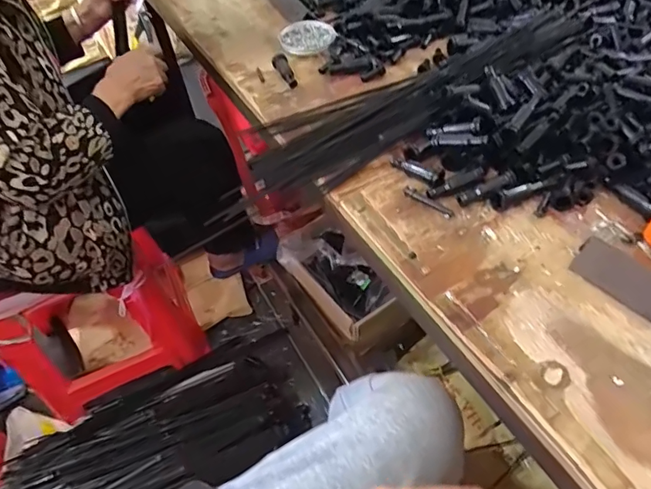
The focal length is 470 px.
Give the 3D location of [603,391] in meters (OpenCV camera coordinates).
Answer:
(0.227, 0.120, 0.381)

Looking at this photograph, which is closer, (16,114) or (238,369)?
(16,114)

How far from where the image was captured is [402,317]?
1.153 m

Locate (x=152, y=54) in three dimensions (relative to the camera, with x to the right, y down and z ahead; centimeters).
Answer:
(-30.1, -33.1, 81.4)

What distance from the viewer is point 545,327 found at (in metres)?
0.421

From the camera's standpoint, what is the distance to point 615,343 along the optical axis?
1.333ft

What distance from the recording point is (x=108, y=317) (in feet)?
4.290

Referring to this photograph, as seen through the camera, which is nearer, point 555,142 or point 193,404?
point 555,142

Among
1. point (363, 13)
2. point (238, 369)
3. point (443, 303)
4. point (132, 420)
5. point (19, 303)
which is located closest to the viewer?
point (443, 303)

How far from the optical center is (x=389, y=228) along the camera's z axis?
20.01 inches

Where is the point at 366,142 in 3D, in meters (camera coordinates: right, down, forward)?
(0.051, -0.127, 0.579)

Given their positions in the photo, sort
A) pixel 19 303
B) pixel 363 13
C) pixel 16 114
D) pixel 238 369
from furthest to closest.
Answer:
pixel 238 369 → pixel 19 303 → pixel 363 13 → pixel 16 114

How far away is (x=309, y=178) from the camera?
56.1 cm

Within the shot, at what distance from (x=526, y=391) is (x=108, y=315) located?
121.1 cm

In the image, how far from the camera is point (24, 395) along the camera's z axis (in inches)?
46.17

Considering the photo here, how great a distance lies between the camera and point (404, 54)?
0.720 metres

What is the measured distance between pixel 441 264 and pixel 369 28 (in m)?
0.457

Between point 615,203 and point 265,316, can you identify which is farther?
point 265,316

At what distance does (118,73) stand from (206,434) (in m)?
0.716

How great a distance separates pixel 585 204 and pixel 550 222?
1.90 inches

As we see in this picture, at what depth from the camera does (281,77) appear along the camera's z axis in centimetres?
71.0

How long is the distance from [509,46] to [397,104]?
170 millimetres

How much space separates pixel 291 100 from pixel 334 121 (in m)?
0.086
